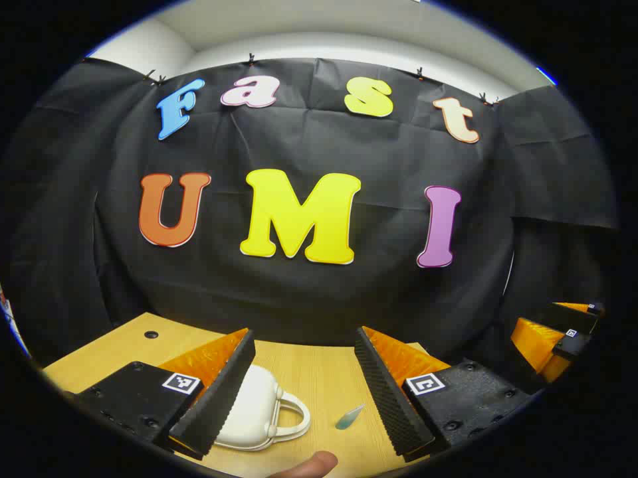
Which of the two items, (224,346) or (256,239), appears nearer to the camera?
(224,346)

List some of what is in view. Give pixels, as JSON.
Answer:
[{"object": "closed white suitcase", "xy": [256, 411]}]

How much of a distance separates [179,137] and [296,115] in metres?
0.454

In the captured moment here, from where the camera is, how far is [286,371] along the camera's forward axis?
0.494m

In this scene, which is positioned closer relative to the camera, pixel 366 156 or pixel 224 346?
pixel 224 346

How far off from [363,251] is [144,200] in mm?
813

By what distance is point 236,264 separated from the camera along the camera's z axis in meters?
0.607

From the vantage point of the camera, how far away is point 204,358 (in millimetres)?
85

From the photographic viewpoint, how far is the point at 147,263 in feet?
1.945

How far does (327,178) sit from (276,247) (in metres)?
0.281

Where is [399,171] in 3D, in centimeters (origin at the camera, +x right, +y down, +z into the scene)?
(26.8, -25.3, 63.7)

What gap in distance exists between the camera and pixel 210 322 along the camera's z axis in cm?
61.5

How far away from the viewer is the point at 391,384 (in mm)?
67

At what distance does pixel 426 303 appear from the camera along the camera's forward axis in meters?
0.653

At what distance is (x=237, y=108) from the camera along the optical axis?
603 millimetres

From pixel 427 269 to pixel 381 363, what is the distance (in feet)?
2.120

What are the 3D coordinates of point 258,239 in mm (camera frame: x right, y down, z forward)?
(-179, 1, 607)

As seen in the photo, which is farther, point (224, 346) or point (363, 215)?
point (363, 215)
